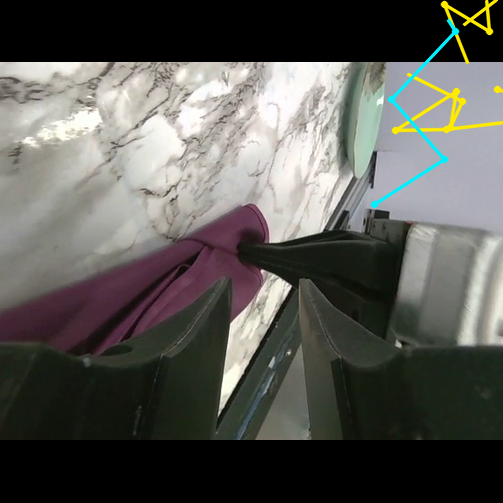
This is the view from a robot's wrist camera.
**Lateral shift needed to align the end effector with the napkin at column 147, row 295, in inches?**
About 2.5 inches left.

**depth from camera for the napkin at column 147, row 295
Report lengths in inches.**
Close to 7.0 inches.

